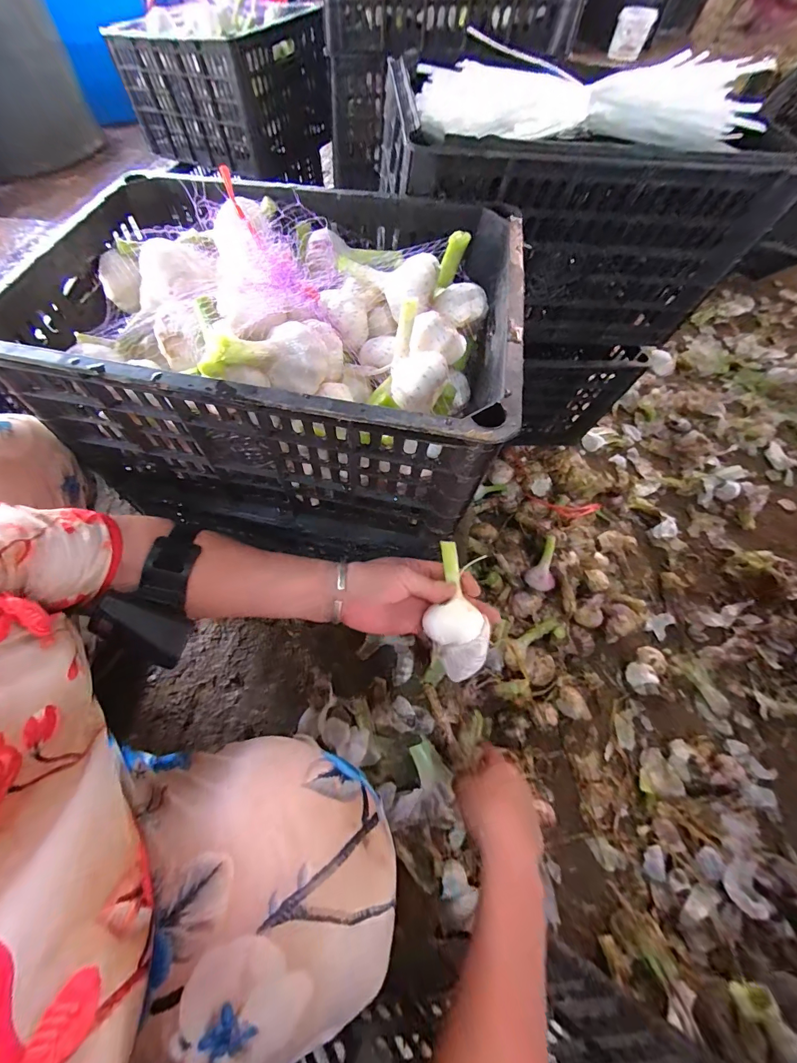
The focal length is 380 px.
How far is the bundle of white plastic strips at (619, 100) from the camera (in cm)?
40.7
